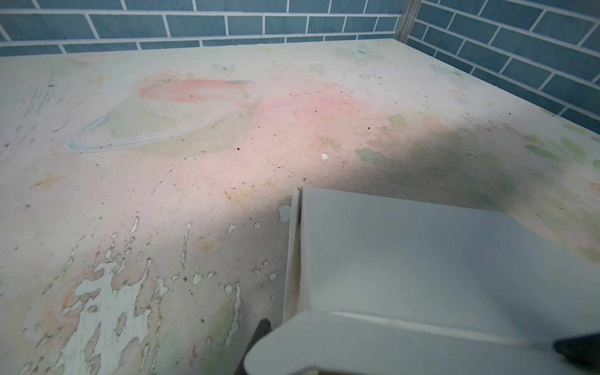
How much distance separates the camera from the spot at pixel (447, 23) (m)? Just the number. 0.613
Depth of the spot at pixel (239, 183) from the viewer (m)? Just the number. 0.228
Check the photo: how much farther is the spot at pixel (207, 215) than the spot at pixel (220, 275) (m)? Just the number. 0.033
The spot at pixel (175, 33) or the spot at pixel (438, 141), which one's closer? spot at pixel (438, 141)
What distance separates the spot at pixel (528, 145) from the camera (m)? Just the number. 0.344
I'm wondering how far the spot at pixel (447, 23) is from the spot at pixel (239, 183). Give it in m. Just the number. 0.794
